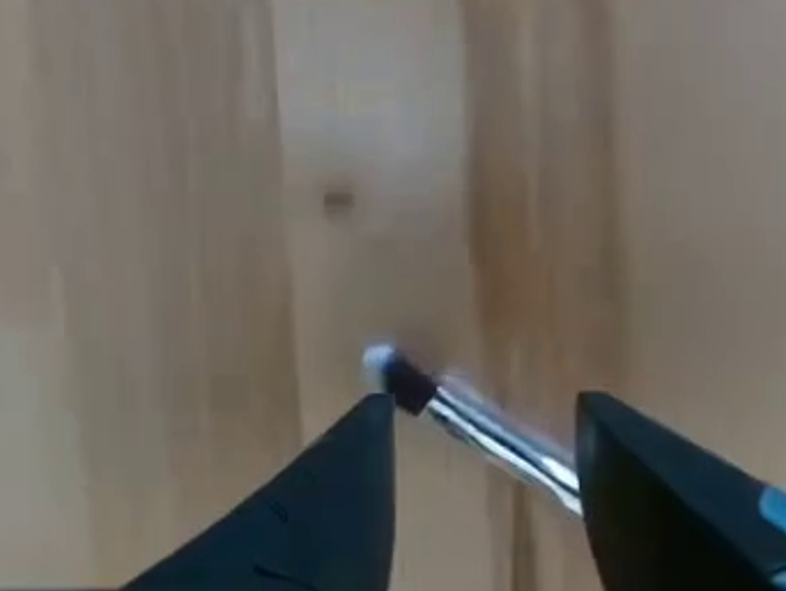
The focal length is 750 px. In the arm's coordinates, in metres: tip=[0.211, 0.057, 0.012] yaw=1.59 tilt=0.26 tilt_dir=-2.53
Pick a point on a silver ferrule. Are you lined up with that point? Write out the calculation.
Silver ferrule: pixel (488, 431)
Where the gripper would land: (501, 427)
Error right in the image: about -0.002 m
Error up in the image: about -0.001 m
Image right, in the arm's axes = (cos(yaw), sin(yaw)) = (cos(1.59), sin(1.59)) = (-0.019, 1.000)
Image up, in the arm's axes = (-sin(yaw), cos(yaw)) = (-1.000, -0.019)
Move = error right * image right + error up * image up = -0.002 * (-0.019, 1.000) + (-0.001) * (-1.000, -0.019) = (0.001, -0.002) m
New position = tip + move = (0.211, 0.057) + (0.001, -0.002) = (0.212, 0.055) m
Length of the move = sqrt(0.001^2 + (-0.002)^2) = 0.002 m
Lined up (within 0.02 m)? 0.002 < 0.02, so yes
